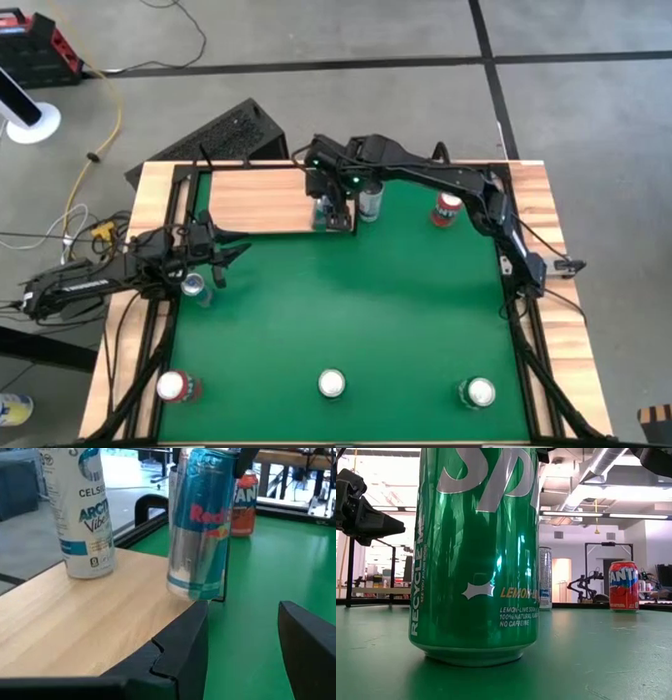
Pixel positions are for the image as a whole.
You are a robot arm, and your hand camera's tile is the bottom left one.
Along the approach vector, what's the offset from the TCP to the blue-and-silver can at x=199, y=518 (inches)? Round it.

Moving straight along its axis, the tool tip reaches the level of the blue-and-silver can at x=199, y=518 after 7 in.

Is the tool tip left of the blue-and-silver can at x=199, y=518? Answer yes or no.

No.

